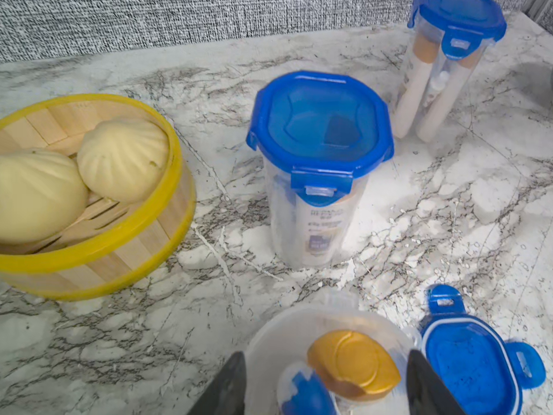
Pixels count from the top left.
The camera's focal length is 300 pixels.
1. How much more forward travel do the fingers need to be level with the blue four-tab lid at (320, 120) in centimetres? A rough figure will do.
11 cm
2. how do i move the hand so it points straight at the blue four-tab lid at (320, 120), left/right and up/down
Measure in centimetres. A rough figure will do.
right: 0 cm and up: 5 cm
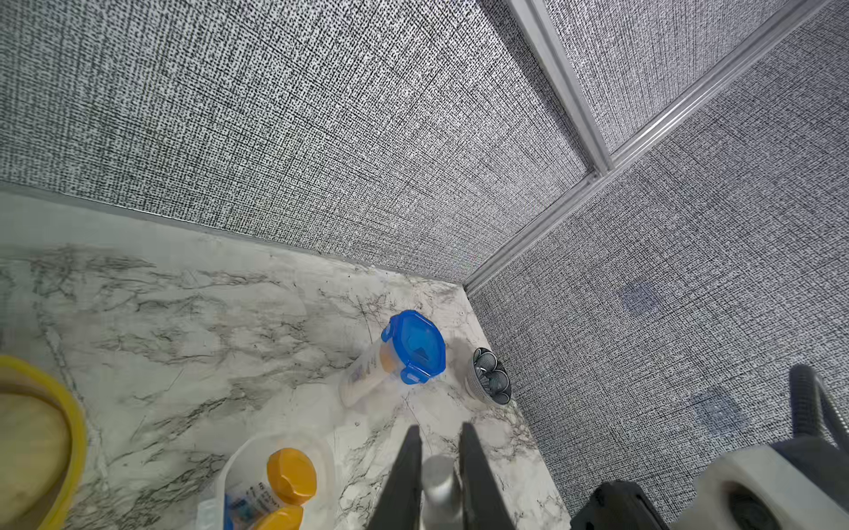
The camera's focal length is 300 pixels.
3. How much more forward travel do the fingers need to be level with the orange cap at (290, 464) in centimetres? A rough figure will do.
7 cm
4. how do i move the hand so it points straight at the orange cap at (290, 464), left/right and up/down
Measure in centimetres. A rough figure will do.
left: 11 cm and down: 13 cm
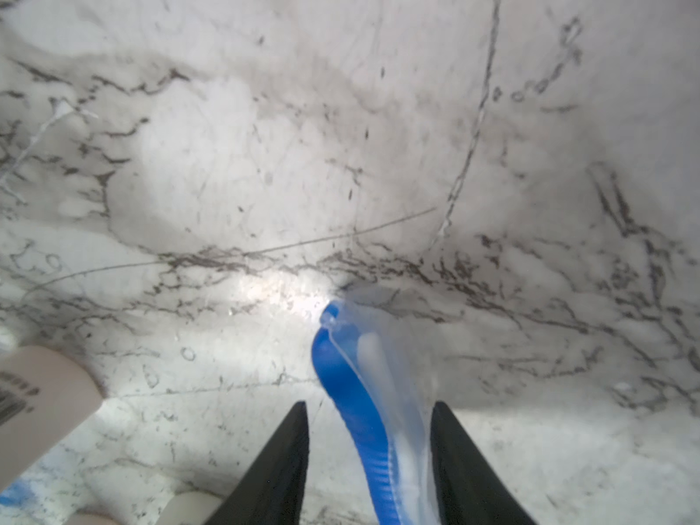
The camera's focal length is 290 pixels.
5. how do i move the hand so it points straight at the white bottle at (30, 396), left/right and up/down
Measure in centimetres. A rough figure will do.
left: 12 cm and up: 0 cm
